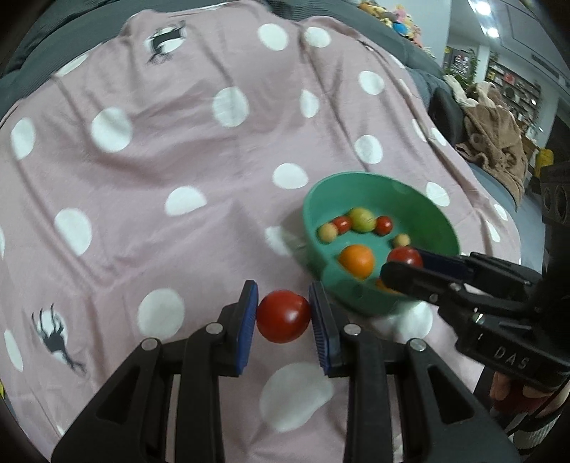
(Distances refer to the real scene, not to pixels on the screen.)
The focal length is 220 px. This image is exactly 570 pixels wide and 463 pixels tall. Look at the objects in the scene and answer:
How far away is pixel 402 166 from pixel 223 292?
0.45 meters

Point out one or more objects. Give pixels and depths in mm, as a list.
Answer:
- round red tomato (283, 315): 100 mm

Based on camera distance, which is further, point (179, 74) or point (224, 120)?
point (224, 120)

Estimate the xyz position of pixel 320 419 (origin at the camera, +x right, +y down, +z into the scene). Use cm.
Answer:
(3.1, 16.5, 14.0)

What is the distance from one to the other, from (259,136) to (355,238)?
25.7 centimetres

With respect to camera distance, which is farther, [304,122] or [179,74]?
[304,122]

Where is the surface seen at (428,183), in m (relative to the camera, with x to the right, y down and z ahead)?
(0.336, -0.117, 0.426)

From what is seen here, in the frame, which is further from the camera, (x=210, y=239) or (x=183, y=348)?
(x=210, y=239)

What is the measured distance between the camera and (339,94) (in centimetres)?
42.3

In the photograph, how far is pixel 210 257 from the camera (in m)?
0.28

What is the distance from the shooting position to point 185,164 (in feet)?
1.04

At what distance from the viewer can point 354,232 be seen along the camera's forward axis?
0.32 metres

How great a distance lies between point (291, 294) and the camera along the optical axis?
4.31 inches

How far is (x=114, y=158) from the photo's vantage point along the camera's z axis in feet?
0.77

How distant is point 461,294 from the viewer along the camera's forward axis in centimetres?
7.8

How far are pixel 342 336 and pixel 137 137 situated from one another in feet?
1.14

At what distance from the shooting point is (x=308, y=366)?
175 mm

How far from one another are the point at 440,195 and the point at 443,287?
44.3 centimetres
